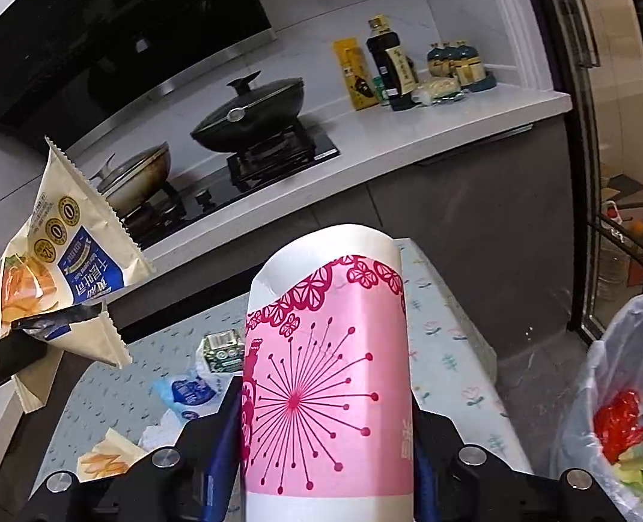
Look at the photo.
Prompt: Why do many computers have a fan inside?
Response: The fan moves air through the computer to keep its parts from overheating.

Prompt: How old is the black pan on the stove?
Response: Can't tell from the photo.

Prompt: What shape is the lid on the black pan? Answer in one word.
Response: Round

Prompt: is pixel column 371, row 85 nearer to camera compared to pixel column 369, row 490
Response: no

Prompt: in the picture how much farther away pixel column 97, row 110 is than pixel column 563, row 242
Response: 5.9 inches

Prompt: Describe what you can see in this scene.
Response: This is a kitchen seen at a tilt, with a light countertop, grey cabinets and covered cookware on a gas stove. Close to the camera, a pink and white object with a starburst pattern is between the gripper's jaws. Food packages lie on a table with a flowered cover, and there is a bin with a plastic liner on the right.

